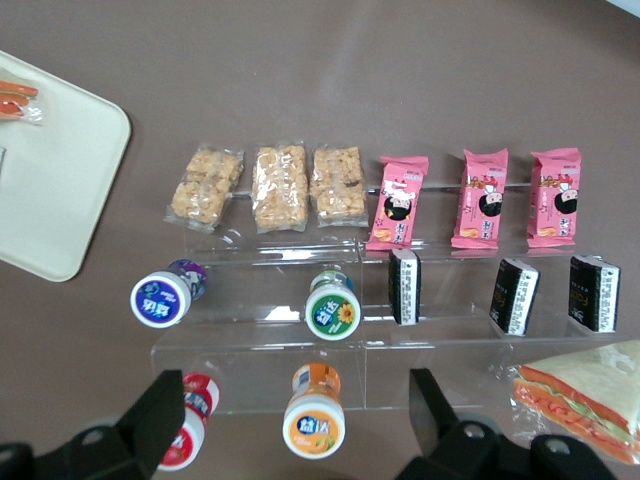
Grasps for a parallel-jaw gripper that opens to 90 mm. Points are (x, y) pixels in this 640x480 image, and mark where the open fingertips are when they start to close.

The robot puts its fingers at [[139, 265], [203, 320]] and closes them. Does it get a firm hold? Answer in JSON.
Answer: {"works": true}

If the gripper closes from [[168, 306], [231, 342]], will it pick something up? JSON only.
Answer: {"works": false, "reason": "finger_hits_object"}

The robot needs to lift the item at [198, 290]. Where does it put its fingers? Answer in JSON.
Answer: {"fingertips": [[148, 264], [192, 322]]}

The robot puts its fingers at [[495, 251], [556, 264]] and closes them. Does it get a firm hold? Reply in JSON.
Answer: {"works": false, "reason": "slips"}

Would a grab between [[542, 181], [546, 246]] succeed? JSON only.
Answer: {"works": false, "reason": "too_narrow"}

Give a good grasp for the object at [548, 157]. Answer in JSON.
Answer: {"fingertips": [[511, 213], [577, 214]]}

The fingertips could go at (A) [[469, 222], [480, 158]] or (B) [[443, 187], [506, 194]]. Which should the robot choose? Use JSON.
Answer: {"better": "B", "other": "too_narrow"}

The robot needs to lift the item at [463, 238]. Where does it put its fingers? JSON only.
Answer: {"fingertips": [[440, 198], [506, 208]]}

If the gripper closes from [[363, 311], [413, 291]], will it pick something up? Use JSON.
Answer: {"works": false, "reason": "blocked"}

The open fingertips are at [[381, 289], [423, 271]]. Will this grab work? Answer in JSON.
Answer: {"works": true}

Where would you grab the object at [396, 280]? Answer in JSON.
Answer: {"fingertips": [[380, 284], [423, 283]]}

